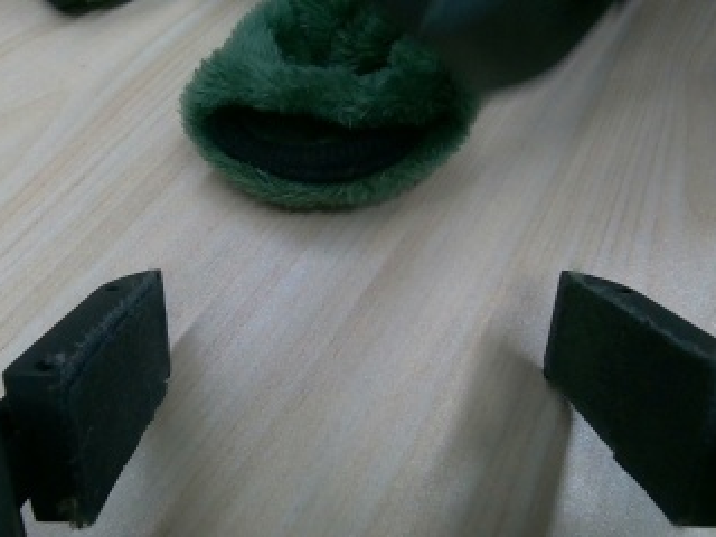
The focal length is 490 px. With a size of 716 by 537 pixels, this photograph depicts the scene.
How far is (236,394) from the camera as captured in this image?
0.325ft

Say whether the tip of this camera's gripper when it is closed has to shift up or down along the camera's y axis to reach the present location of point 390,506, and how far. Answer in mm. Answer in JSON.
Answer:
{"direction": "down", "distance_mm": 37}

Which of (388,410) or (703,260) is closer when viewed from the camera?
(388,410)

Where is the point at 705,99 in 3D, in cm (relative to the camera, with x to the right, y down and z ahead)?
(10.1, -4.9, 15.0)

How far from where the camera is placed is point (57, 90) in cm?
13.5

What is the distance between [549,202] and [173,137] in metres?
0.101

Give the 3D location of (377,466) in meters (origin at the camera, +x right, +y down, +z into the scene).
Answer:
(0.003, 0.039, 0.095)

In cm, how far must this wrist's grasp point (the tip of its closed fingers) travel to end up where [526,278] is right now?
4.0

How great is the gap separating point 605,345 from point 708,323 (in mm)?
55

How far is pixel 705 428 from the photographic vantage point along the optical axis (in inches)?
2.41

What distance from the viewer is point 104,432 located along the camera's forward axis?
6.0 centimetres

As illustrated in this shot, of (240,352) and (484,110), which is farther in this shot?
(484,110)

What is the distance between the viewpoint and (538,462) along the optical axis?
98mm

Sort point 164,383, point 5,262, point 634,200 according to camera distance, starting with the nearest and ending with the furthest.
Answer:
1. point 164,383
2. point 5,262
3. point 634,200

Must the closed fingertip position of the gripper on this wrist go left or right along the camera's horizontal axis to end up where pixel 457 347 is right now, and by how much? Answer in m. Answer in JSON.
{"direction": "right", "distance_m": 0.022}

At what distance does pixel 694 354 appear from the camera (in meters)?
0.063

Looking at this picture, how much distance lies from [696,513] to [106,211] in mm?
126

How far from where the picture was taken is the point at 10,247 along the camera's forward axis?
0.362 ft

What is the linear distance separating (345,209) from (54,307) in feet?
0.237

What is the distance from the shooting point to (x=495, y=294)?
0.115 meters

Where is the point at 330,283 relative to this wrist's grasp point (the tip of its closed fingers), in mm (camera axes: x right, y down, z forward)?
(-6, -4, -1)

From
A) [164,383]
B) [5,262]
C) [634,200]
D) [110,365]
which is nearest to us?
[110,365]

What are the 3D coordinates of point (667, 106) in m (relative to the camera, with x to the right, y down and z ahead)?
(0.089, -0.047, 0.148)

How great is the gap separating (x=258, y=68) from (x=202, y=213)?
1.51 inches

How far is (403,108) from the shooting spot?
0.108m

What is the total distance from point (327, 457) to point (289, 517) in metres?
0.013

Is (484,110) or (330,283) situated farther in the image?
(484,110)
